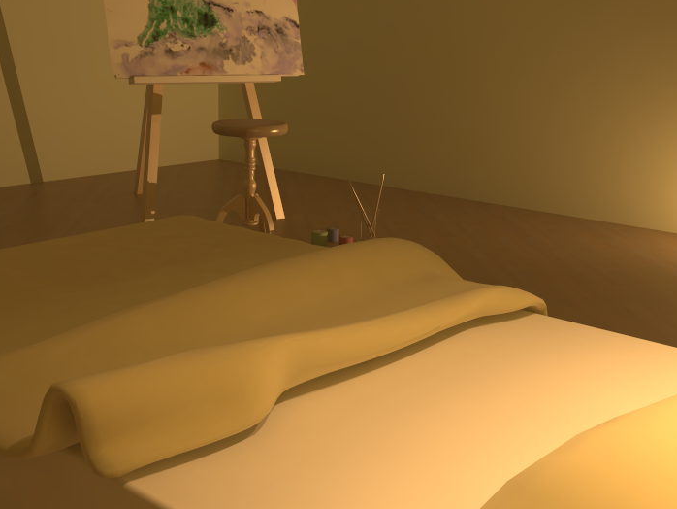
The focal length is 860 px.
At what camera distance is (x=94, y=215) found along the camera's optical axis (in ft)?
14.7

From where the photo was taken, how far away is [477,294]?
1720mm

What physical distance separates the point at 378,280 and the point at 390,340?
41cm

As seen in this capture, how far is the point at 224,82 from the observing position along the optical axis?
4.25 metres

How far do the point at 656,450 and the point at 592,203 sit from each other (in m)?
3.93

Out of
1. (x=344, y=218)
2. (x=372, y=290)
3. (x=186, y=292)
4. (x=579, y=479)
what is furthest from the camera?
(x=344, y=218)

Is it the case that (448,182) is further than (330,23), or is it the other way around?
(330,23)

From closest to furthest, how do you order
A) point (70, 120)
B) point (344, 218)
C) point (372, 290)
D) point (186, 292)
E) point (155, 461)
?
point (155, 461)
point (186, 292)
point (372, 290)
point (344, 218)
point (70, 120)

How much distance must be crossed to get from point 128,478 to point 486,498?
0.47m

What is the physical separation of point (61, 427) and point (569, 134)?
13.3 feet

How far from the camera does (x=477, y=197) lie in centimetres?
516

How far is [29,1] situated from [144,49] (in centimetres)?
157

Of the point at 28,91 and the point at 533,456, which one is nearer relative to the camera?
the point at 533,456

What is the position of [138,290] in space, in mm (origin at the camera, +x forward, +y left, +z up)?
(1796, 420, -76)

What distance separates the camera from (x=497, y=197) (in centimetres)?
507

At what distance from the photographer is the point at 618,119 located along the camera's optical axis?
4.53 meters

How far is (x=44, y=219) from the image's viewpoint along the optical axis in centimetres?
436

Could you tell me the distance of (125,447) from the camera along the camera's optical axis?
44.3 inches

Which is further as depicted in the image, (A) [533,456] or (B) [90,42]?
(B) [90,42]

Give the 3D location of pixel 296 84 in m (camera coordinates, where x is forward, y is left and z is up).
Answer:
(5.91, 0.29, 1.17)

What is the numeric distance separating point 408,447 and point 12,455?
545mm

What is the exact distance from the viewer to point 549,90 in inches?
187

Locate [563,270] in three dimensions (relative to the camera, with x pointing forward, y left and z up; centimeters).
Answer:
(368, -95, -7)
